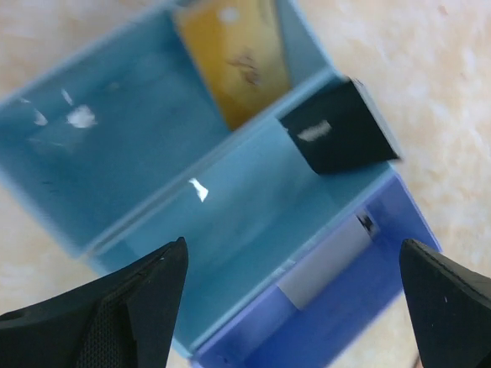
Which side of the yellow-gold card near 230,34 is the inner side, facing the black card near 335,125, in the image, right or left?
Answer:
right
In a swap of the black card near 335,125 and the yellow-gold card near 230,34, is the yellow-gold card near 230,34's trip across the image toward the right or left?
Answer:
right
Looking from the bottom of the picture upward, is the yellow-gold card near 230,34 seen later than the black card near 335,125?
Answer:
yes
